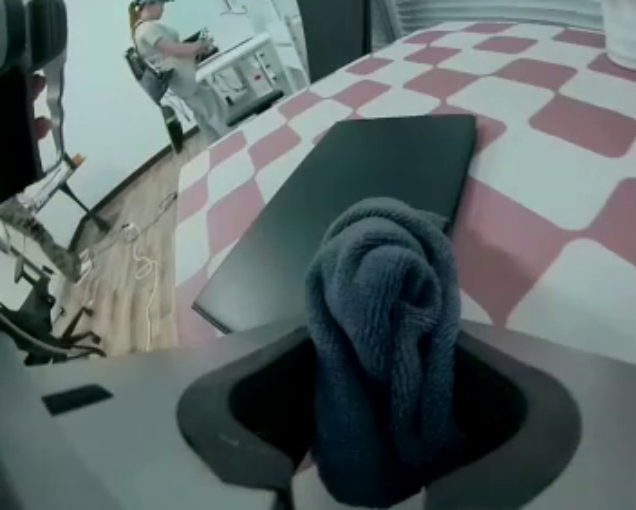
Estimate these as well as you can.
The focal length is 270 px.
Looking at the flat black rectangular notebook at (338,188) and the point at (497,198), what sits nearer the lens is the point at (497,198).
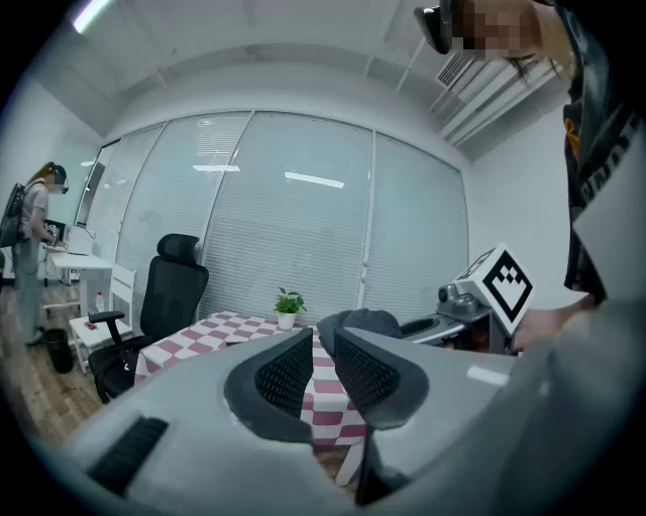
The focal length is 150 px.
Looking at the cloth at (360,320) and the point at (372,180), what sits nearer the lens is the cloth at (360,320).
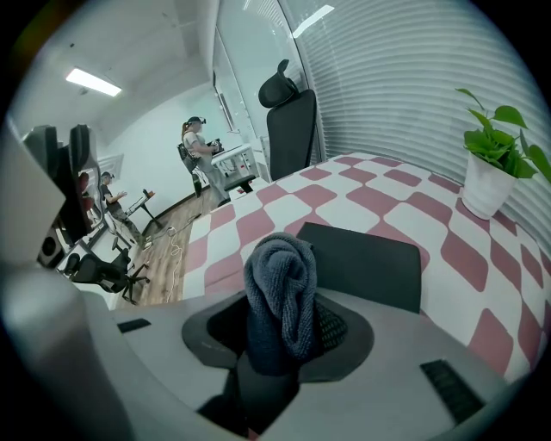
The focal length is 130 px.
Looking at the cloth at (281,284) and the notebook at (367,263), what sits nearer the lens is the cloth.
